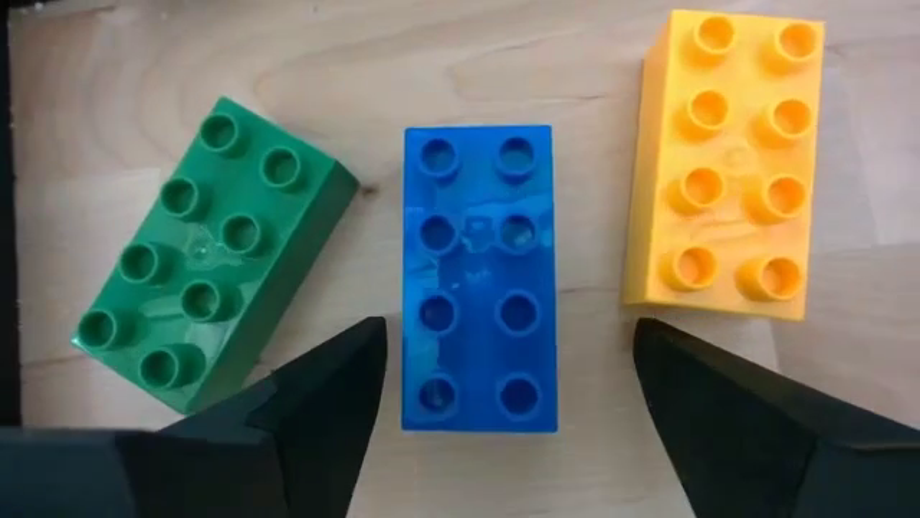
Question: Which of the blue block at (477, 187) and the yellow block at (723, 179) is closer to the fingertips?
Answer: blue block

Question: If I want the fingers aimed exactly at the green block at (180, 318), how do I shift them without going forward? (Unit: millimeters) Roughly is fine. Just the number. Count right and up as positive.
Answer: [-70, 11]

